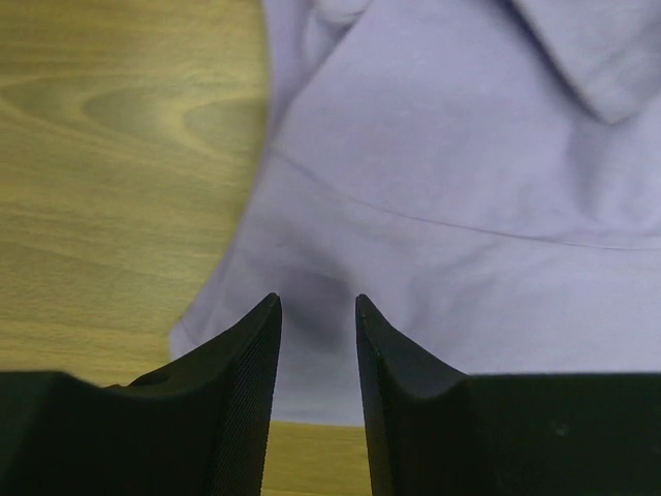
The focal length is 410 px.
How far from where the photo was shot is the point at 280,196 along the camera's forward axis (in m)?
0.15

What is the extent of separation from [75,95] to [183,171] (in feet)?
0.15

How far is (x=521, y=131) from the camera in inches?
6.07

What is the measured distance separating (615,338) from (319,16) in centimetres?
18.5

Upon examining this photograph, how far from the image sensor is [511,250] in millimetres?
167

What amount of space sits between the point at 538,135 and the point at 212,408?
0.497 feet

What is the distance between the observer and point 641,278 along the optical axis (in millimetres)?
175

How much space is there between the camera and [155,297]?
6.63 inches

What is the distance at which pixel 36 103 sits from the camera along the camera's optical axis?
14.5 cm

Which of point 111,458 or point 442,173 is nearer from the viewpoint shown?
point 111,458

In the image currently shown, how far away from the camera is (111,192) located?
0.15 metres

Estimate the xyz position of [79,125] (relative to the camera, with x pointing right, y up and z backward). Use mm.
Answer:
(-94, 47, -148)

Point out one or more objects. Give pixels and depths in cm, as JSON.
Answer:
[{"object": "cloth", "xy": [444, 176], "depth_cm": 15.5}]

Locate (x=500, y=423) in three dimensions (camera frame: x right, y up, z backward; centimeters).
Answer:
(1.3, -1.3, -3.2)

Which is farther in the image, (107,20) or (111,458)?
(107,20)

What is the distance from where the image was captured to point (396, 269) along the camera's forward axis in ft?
0.54

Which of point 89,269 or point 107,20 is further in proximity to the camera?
point 89,269

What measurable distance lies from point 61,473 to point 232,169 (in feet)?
0.44
